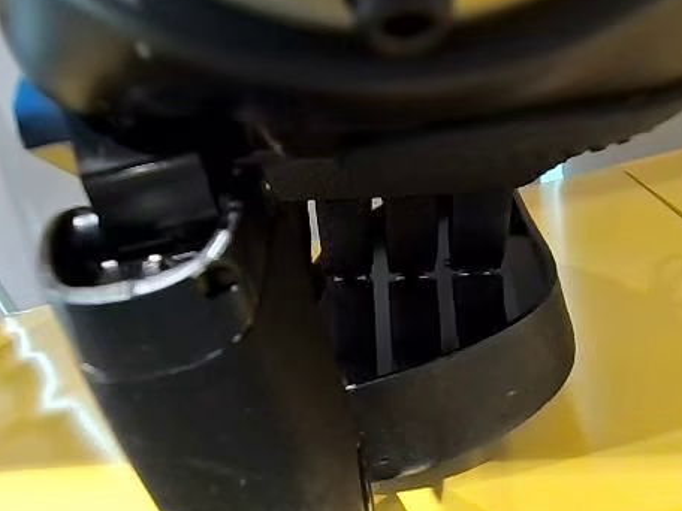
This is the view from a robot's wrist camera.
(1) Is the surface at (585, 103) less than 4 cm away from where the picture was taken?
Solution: No
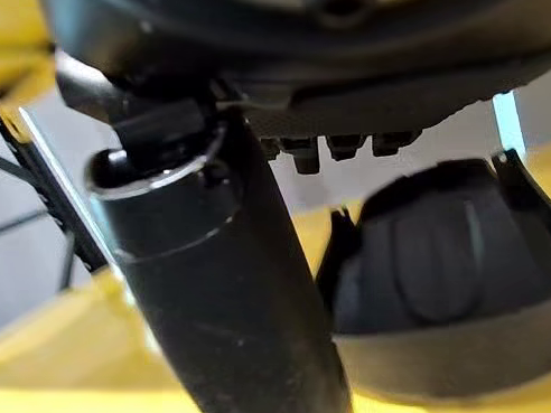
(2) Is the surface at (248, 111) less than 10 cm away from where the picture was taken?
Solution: Yes
